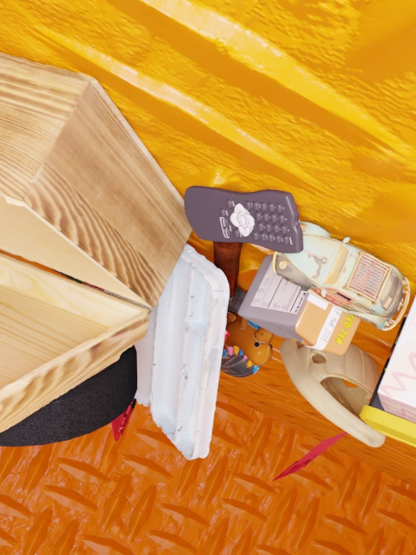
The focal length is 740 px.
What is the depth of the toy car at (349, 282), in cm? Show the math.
Edges: (276, 253), (401, 319)
Physical size ≈ 10.2 cm
Apparent size = √((401 - 276)² + (319 - 253)²) = 141 px
Distance from the camera = focal length · physical size / apparent size = 740 · 10.2 / 141 = 53.5 cm
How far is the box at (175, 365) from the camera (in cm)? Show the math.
Edges: (192, 246), (166, 436)
Physical size ≈ 18.9 cm
Apparent size = √((192 - 166)² + (436 - 246)²) = 192 px
Distance from the camera = focal length · physical size / apparent size = 740 · 18.9 / 192 = 72.8 cm
